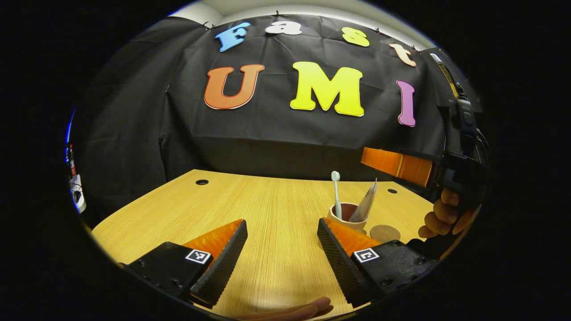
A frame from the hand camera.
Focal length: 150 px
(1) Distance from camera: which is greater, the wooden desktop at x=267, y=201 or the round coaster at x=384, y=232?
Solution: The wooden desktop is further away.
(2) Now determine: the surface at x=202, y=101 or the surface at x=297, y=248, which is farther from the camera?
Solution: The surface at x=202, y=101 lies farther out.
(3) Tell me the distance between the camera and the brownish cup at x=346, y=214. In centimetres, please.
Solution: Roughly 24.5 cm.
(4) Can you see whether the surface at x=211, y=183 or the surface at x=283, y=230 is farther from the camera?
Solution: The surface at x=211, y=183 is further away.
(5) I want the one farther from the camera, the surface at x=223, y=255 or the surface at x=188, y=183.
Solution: The surface at x=188, y=183 is farther.
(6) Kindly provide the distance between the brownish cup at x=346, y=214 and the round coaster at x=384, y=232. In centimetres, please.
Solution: That's roughly 13.3 cm.
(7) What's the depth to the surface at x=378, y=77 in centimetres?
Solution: 48.1 cm.
